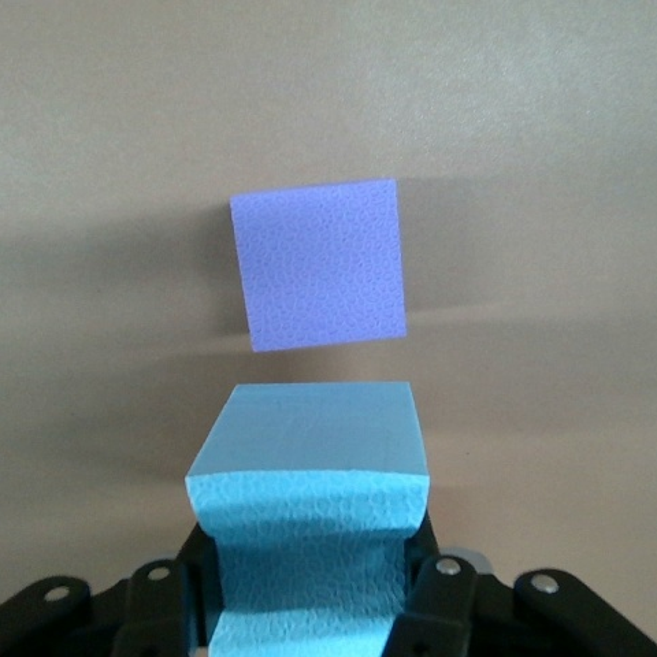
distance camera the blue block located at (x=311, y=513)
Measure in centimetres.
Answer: 12.4 centimetres
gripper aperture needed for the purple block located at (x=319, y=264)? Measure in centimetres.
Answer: 5.8 centimetres
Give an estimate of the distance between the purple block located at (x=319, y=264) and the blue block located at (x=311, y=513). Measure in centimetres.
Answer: 9.2 centimetres
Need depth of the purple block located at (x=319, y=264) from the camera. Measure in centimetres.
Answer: 18.8 centimetres
